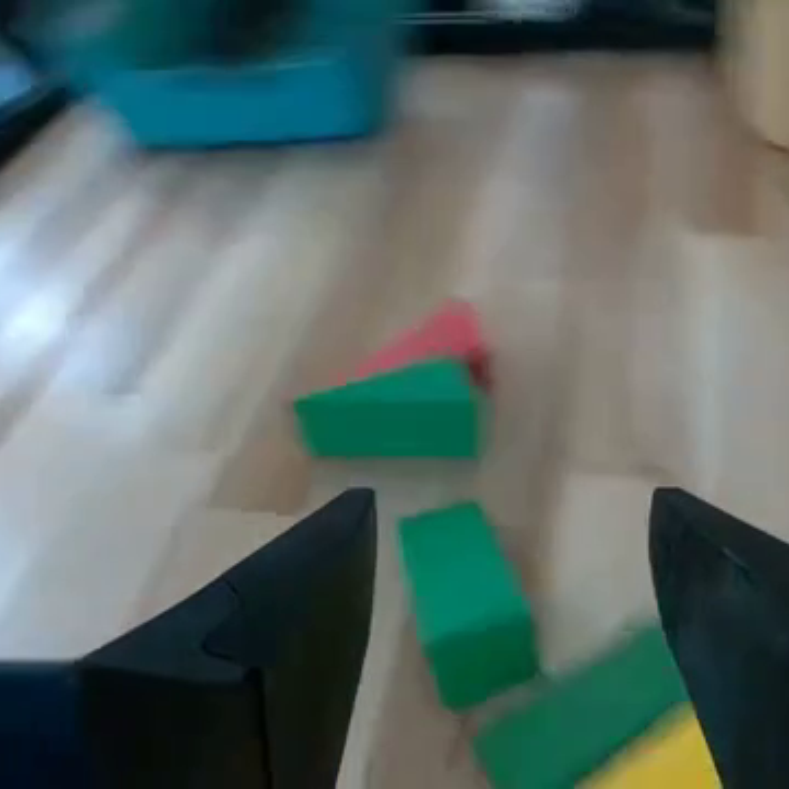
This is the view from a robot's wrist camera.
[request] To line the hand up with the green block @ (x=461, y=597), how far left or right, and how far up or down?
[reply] Correction is 0.9 centimeters to the left and 6.4 centimeters down.
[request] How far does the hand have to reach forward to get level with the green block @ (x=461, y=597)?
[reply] I'd say 7.2 centimeters.
